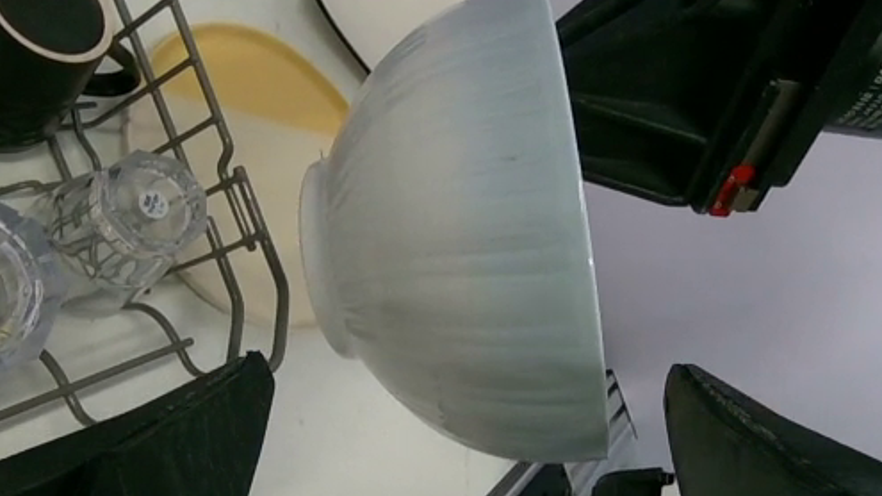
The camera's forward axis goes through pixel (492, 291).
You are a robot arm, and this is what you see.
[request] so where's the dark mug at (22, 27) relative to the camera? x, y, z please, in cm, axes x right, y up, z backward.
[reply] [-18.1, 10.2, -26.6]
